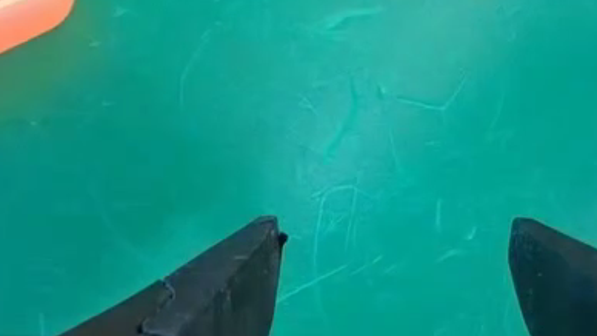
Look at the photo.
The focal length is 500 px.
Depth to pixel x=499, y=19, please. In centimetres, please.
28.5 cm.

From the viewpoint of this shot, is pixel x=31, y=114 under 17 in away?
Yes.

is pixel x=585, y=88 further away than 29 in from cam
No.

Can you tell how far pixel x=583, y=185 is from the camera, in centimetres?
30.2 cm.

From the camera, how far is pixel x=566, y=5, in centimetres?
29.7 cm.

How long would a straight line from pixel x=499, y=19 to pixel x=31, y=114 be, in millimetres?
251 mm.

